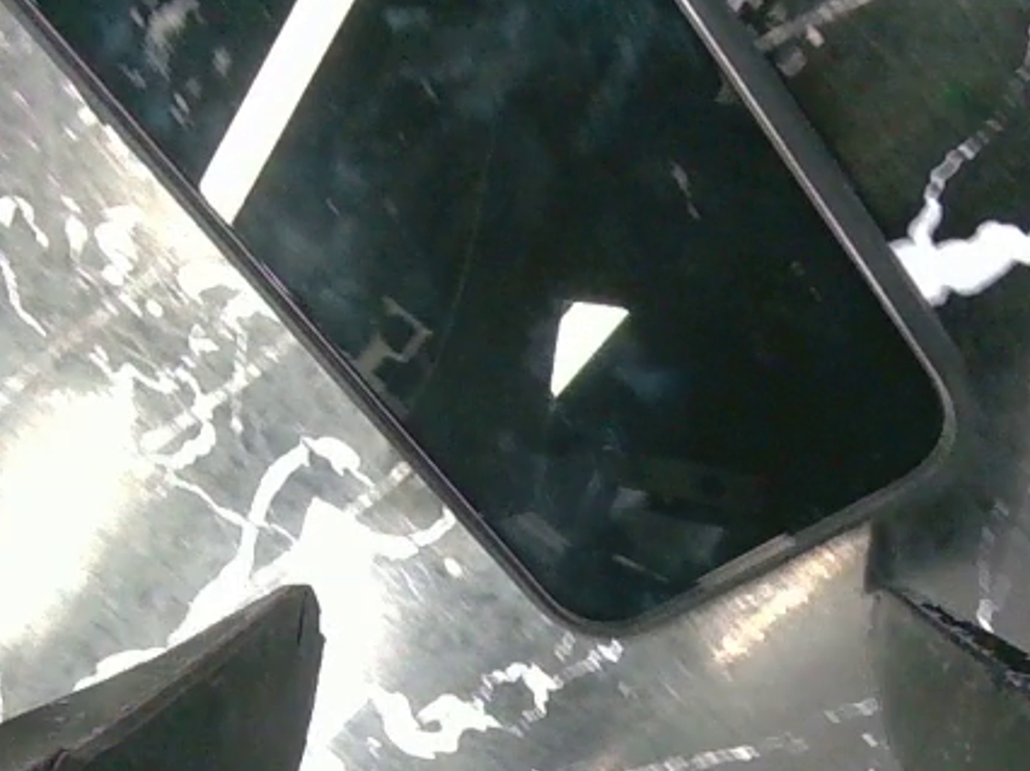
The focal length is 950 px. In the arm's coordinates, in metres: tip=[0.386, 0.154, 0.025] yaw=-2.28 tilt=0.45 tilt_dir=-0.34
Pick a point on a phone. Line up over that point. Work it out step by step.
Phone: at (482, 129)
Spot straight below the gripper: (593, 592)
Error right in the image ≈ -0.014 m
Error up in the image ≈ 0.070 m
Image right, in the arm's axes = (cos(yaw), sin(yaw)) = (cos(-2.28), sin(-2.28)) = (-0.651, -0.759)
Image up, in the arm's axes = (-sin(yaw), cos(yaw)) = (0.759, -0.651)
Move = error right · image right + error up · image up = -0.014 · (-0.651, -0.759) + 0.070 · (0.759, -0.651) = (0.062, -0.035) m
Target = tip + move = (0.386, 0.154) + (0.062, -0.035) = (0.448, 0.119) m
Distance to move = √(0.062² + (-0.035)²) = 0.071 m
Already lined up (within 0.02 m)? 0.071 ≥ 0.02, so no
